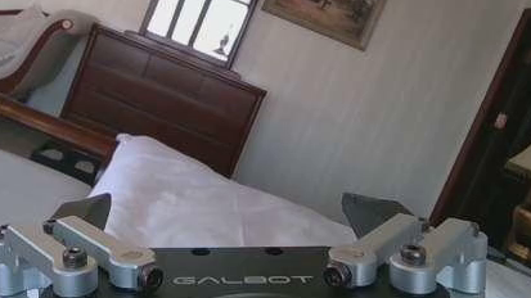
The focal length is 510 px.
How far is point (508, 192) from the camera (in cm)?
338.3
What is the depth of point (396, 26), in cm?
361.7
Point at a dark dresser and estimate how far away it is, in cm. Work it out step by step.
Position in the image: (136, 86)
Edge pixels: (79, 68), (249, 130)
Apparent size = √((249 − 79)² + (130 − 68)²) = 181 px
Physical size ≈ 112.9 cm
Distance = focal length × physical size ÷ apparent size = 510 × 112.9 ÷ 181 = 318.1 cm
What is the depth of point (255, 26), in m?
3.610
